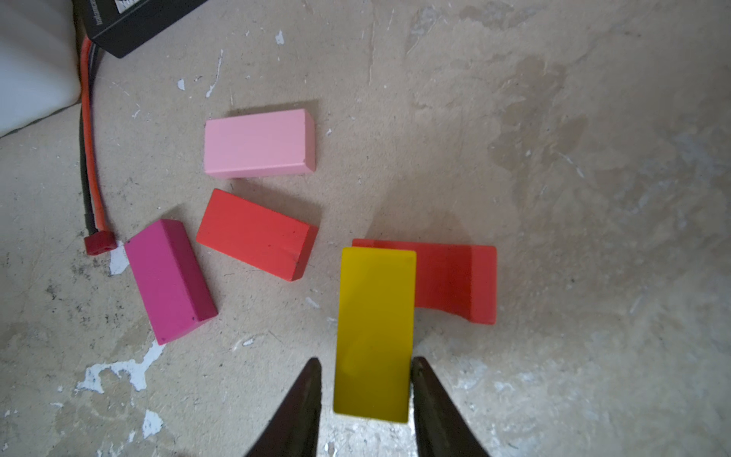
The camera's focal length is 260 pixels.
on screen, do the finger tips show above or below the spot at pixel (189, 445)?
above

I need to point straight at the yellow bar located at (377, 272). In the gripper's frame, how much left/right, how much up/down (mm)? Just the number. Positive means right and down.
(6, -30)

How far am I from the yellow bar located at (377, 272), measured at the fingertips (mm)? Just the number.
35

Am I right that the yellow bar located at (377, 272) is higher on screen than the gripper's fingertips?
yes

